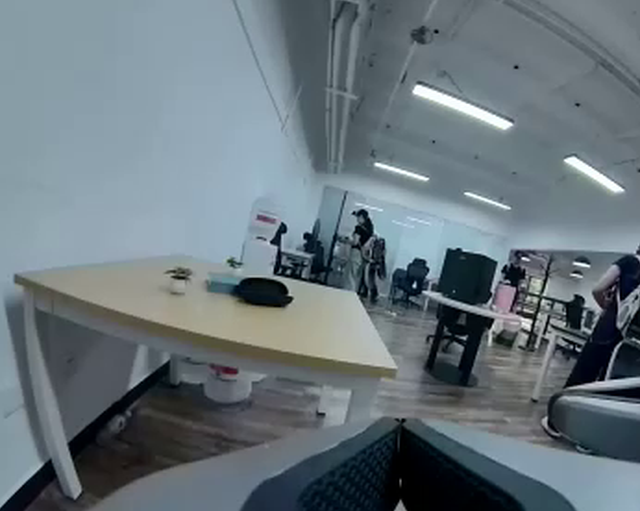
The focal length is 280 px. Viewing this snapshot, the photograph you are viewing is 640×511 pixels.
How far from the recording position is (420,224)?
5302 millimetres

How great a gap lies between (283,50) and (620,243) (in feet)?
19.16

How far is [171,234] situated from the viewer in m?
1.57

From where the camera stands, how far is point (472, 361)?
86.10 inches

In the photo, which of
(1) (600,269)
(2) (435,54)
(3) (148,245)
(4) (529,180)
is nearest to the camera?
(3) (148,245)

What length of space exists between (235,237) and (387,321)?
279.3 cm

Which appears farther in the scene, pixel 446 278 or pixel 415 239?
pixel 415 239

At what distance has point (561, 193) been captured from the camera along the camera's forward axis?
4393mm

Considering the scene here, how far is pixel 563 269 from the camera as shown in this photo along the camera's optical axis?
411.9cm

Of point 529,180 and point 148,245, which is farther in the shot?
point 529,180

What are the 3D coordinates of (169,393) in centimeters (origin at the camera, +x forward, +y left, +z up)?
(147.9, 89.4, -75.1)

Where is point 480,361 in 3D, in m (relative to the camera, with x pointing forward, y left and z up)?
(2.977, -1.980, -1.368)

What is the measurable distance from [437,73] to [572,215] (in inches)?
153.03

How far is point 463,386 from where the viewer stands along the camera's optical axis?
2.21 metres

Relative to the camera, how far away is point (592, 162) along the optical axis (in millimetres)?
3303

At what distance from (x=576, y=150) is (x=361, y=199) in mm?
4184

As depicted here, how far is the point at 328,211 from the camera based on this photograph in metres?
5.76

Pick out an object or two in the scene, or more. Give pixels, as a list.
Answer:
- case (261, 293)
